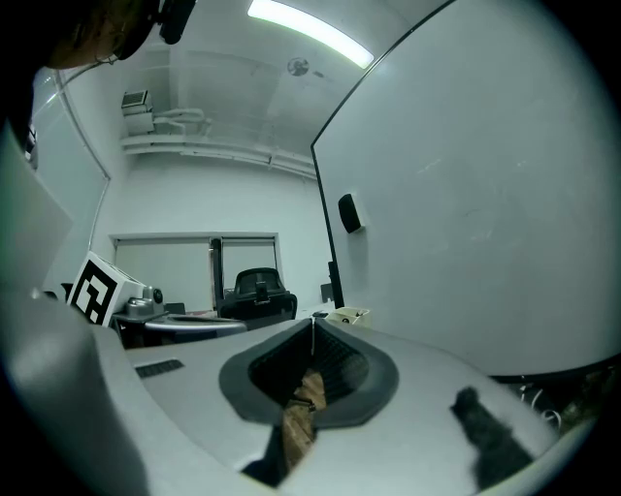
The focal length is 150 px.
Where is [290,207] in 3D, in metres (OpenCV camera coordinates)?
(-0.353, -0.602, 2.170)

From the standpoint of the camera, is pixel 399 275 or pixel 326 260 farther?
pixel 326 260

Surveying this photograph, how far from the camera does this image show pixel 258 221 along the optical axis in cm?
187.8

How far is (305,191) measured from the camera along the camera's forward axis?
238.4cm

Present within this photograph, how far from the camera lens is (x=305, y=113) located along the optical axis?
5.951ft

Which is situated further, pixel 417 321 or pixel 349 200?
pixel 349 200

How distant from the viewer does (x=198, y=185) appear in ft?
5.07

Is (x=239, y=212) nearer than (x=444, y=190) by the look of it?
No

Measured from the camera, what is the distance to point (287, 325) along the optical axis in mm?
97

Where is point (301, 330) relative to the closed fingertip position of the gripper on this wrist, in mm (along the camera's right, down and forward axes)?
(-2, 4, -15)

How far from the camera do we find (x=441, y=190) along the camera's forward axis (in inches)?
8.58

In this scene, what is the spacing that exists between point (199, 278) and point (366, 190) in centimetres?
193.7

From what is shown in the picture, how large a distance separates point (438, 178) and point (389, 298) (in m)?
0.29

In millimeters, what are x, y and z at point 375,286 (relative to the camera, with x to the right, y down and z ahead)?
(165, 104, 365)

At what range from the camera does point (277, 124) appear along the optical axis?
190.0cm

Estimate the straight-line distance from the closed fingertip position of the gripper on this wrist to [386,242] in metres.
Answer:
0.30

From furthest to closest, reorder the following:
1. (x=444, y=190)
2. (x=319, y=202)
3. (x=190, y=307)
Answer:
(x=319, y=202) > (x=190, y=307) > (x=444, y=190)

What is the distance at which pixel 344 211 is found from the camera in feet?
1.35

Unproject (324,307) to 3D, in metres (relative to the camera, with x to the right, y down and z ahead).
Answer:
(0.123, 0.692, 1.601)

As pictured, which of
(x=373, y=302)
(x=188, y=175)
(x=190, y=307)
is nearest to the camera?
(x=373, y=302)

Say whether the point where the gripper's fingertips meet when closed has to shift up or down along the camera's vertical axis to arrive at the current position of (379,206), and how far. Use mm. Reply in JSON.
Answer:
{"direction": "up", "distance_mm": 156}

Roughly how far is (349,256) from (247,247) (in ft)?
5.62

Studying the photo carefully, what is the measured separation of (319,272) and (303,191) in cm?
136.4

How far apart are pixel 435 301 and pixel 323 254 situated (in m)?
2.03

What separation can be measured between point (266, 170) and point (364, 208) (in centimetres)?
221.9

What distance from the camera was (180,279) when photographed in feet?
4.44

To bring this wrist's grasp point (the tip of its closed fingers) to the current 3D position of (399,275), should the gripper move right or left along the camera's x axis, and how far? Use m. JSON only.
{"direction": "right", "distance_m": 0.205}
